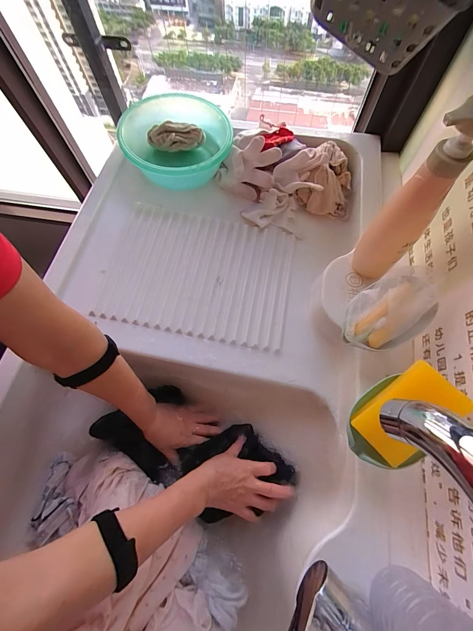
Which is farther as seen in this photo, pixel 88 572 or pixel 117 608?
pixel 117 608

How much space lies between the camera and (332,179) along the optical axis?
539 mm

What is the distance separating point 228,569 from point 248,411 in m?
0.234

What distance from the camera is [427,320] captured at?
0.350 meters

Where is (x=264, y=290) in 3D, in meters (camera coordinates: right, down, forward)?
(0.052, -0.046, 0.506)

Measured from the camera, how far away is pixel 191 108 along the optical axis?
62.5 centimetres

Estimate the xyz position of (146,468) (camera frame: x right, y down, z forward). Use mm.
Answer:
(-159, 269, 480)

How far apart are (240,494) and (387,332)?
0.322 meters

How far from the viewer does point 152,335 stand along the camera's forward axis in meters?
0.470

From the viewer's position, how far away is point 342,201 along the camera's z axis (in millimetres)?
577

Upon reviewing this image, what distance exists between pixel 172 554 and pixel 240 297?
0.417m

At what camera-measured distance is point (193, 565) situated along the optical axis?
0.425m

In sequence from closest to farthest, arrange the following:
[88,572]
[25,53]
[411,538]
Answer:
1. [88,572]
2. [411,538]
3. [25,53]

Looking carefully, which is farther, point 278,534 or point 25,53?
point 25,53

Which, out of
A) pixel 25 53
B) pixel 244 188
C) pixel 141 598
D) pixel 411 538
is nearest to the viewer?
pixel 411 538

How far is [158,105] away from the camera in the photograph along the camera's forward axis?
65.4 cm

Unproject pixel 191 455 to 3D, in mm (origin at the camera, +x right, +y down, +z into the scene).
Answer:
(-79, 243, 477)

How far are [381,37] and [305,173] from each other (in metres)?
0.207

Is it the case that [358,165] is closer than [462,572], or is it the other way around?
[462,572]

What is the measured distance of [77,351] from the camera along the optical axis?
329 mm

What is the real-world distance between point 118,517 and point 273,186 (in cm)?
59.4

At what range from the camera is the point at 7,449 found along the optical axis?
424mm

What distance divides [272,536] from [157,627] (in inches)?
7.54
